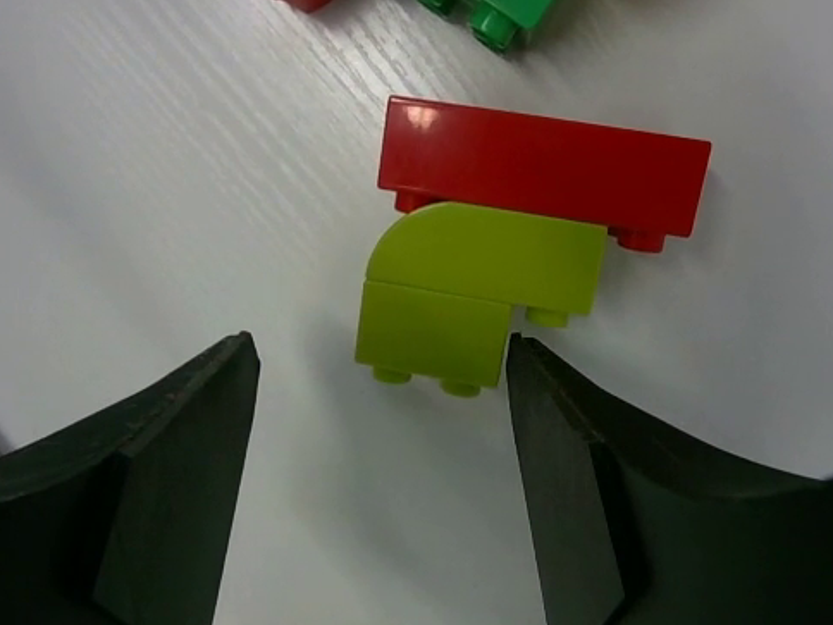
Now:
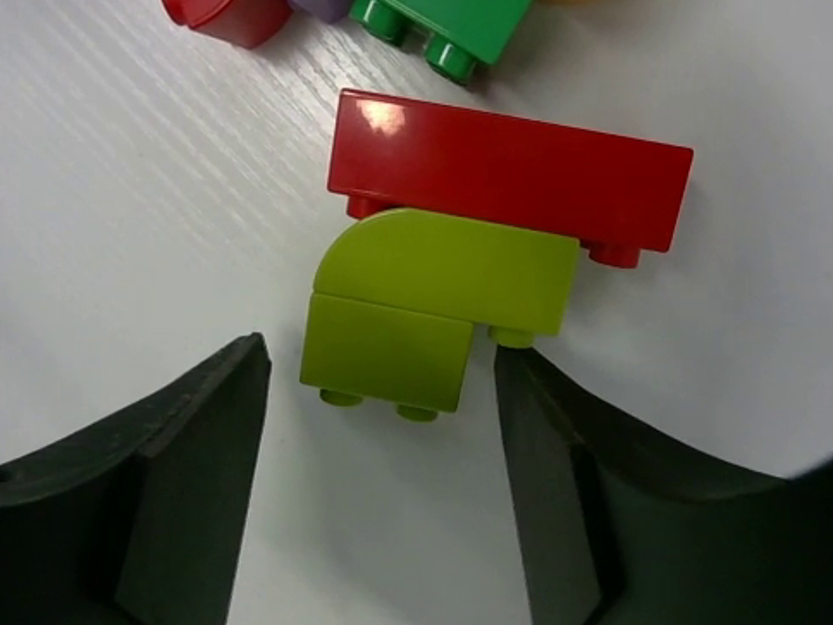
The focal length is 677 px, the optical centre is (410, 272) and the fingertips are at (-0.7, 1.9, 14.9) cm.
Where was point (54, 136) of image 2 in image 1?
[125, 87]
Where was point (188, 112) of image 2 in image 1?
[248, 70]
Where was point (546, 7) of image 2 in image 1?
out of view
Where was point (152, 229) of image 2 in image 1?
[208, 177]
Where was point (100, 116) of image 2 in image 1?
[168, 69]
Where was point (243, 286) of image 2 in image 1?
[294, 241]
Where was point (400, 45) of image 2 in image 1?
[447, 14]
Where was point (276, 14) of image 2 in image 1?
out of view
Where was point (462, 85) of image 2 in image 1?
[501, 52]
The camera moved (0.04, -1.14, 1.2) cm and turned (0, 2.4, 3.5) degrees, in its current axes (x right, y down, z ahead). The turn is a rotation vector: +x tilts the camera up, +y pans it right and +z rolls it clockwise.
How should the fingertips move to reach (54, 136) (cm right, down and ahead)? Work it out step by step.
In image 1: (125, 87)
Lens distortion: small
Corrected for the turn = (125, 87) rotated by (0, -2.4, -3.5) degrees = (80, 102)
Parallax in y = 102 - 136 = -34 px
Pixels from centre = 102 - 272 = -170 px
Depth = (focal length * move down - pixels from centre * move ahead) / parallax = (677 * (-1.14) - (-170) * 1.2) / (-34) = (-771.78 - (-204)) / (-34) = -567.78 / (-34) = 16.7 cm
Right of the camera = (x - centre x) * depth / focal length = (54 - 410) * 16.7 / 677 = -8.8 cm
Down from the camera = (y - centre y) * depth / focal length = (136 - 272) * 16.7 / 677 = -3.4 cm
Offset = (right, down, depth) - fingertips = (-8.8, -3.4, 16.7) - (-0.7, 1.9, 14.9) = (-8.1, -5.3, 1.8) cm
Between the fingers? no
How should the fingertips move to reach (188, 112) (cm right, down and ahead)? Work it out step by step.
In image 1: (248, 70)
Lens distortion: small
Corrected for the turn = (248, 70) rotated by (0, -2.4, -3.5) degrees = (205, 79)
Parallax in y = 79 - 112 = -33 px
Pixels from centre = 79 - 272 = -193 px
Depth = (focal length * move down - pixels from centre * move ahead) / parallax = (677 * (-1.14) - (-193) * 1.2) / (-33) = (-771.78 - (-231.6)) / (-33) = -540.18 / (-33) = 16.4 cm
Right of the camera = (x - centre x) * depth / focal length = (188 - 410) * 16.4 / 677 = -5.4 cm
Down from the camera = (y - centre y) * depth / focal length = (112 - 272) * 16.4 / 677 = -3.9 cm
Offset = (right, down, depth) - fingertips = (-5.4, -3.9, 16.4) - (-0.7, 1.9, 14.9) = (-4.7, -5.8, 1.5) cm
Between the fingers? no
